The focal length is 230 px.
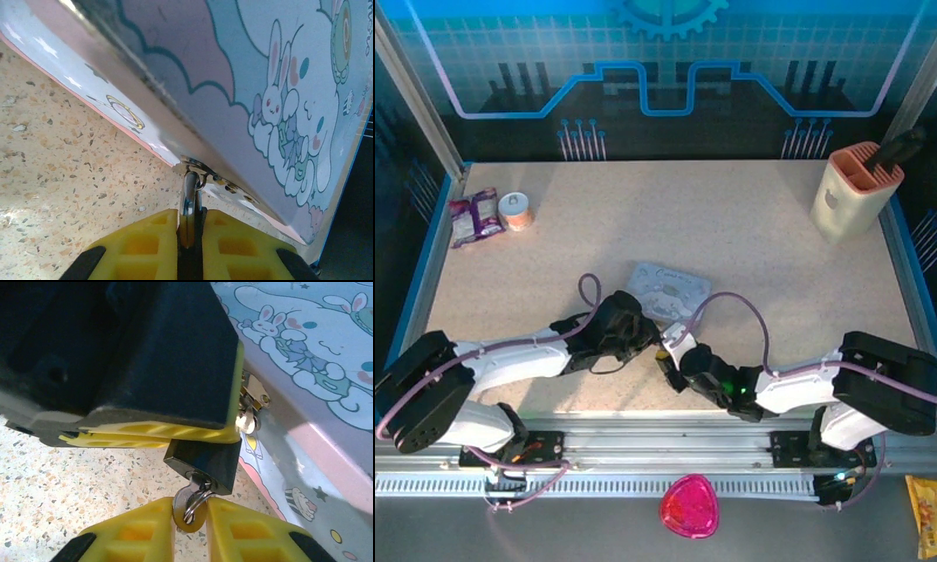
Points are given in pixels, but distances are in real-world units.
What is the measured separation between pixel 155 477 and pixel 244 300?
12.2 centimetres

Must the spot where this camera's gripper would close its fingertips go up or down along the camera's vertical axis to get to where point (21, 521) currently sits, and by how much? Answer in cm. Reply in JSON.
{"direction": "down", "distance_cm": 2.5}

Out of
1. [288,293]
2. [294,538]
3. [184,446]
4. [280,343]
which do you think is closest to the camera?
[294,538]

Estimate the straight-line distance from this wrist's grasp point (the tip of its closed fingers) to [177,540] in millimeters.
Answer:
51

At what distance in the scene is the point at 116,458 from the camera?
6.33 inches

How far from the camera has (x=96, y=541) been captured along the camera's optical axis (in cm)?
6.1

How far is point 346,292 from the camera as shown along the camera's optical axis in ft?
0.44

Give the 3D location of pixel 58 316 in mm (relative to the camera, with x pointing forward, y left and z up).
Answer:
(37, 21, 18)

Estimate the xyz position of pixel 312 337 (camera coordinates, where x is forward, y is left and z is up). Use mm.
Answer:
(112, -62, 43)

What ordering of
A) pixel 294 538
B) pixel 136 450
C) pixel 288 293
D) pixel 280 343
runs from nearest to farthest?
pixel 294 538 < pixel 280 343 < pixel 288 293 < pixel 136 450

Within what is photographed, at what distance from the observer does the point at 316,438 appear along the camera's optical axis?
3.32 inches

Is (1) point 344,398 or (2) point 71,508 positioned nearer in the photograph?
(1) point 344,398

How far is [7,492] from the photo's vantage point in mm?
149

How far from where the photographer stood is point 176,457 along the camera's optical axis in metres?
0.08

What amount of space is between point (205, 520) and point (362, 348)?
0.11m

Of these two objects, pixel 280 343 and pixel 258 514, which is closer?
pixel 258 514

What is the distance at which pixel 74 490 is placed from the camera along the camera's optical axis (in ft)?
0.49

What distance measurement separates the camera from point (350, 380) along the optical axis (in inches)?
3.79

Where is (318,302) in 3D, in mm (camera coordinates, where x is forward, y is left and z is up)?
(129, -75, 69)

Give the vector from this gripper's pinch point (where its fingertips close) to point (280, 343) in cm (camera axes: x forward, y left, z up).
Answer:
(1.7, -4.3, 7.4)

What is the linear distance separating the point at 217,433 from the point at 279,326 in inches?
3.20

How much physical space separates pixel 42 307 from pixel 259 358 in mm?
89

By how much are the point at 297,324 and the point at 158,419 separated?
108 millimetres

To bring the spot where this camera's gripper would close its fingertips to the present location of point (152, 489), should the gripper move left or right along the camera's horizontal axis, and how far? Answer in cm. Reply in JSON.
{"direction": "left", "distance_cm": 2.4}

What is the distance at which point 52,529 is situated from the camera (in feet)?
0.45

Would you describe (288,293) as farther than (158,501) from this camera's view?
Yes

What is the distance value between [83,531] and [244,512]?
5.0 centimetres
